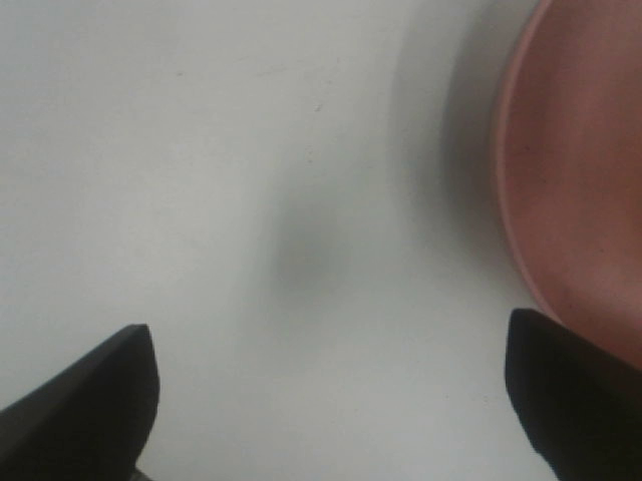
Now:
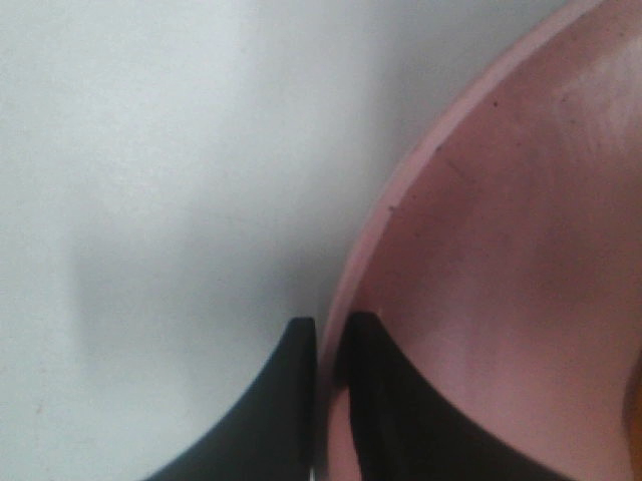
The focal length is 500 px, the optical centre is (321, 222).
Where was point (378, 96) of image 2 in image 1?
out of view
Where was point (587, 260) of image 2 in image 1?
out of view
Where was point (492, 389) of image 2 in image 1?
[579, 141]
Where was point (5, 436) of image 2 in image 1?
[289, 122]
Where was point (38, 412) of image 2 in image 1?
[312, 109]
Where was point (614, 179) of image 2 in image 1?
out of view
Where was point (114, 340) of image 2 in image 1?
[365, 71]
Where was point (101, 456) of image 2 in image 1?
[339, 147]
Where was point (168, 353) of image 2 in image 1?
[392, 86]
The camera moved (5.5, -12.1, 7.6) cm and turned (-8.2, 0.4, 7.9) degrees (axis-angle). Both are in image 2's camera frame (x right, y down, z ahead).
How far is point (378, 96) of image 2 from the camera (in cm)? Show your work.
Match in image 1: out of view, so can't triangulate
Estimated depth ≈ 11.3 cm
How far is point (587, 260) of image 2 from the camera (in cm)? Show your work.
Match in image 1: out of view, so can't triangulate
Estimated depth ≈ 12.3 cm
